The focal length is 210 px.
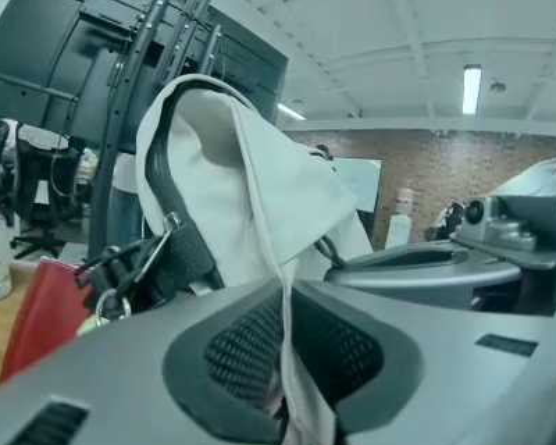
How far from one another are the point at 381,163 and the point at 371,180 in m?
0.331

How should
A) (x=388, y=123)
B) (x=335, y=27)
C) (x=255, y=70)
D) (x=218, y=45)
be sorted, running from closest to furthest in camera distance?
(x=218, y=45), (x=255, y=70), (x=335, y=27), (x=388, y=123)

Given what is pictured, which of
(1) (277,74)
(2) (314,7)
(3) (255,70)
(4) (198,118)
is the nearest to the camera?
(4) (198,118)

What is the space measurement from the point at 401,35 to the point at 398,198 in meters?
2.523

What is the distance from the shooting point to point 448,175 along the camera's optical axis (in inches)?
115.25

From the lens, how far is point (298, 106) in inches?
140.32

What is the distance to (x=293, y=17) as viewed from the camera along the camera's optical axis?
1664 millimetres

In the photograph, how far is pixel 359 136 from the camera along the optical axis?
3.947m

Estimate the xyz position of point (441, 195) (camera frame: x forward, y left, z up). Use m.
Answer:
(3.027, -2.786, 0.334)

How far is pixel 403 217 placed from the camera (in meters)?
3.134

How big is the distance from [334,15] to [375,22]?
478mm

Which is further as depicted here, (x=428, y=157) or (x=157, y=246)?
(x=428, y=157)

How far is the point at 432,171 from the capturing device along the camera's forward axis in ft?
10.140

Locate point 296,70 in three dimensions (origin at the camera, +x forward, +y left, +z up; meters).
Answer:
(2.861, -0.309, 2.503)

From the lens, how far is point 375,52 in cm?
196.9

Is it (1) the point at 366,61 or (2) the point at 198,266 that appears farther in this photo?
(1) the point at 366,61

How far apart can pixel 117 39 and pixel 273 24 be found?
7.806 ft

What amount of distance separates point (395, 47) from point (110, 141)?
9.859 ft

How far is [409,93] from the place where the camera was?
276.9 cm

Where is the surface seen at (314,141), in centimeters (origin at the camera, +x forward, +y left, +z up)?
(463.6, -88.1, 190.6)

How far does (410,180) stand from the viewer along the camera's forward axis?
10.995ft

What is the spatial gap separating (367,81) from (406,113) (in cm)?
120.3

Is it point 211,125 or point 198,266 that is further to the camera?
point 211,125
